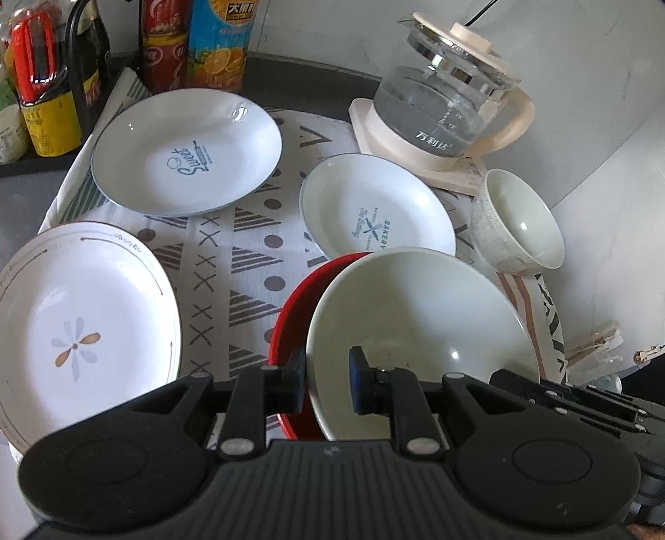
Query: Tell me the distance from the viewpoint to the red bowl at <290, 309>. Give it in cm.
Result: 19.0cm
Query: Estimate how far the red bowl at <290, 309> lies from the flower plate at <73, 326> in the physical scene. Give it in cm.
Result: 19.2cm
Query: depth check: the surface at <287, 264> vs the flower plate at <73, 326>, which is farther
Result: The surface at <287, 264>
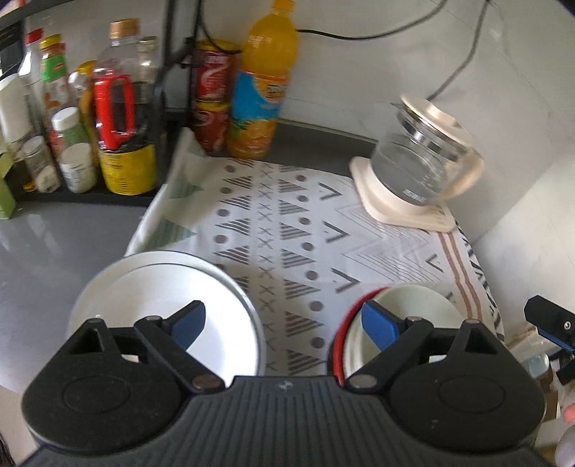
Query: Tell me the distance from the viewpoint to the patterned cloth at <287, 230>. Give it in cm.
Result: 39.5cm
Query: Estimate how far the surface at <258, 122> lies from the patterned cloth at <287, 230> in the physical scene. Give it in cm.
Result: 18.0cm
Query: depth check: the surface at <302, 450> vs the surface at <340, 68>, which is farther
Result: The surface at <340, 68>
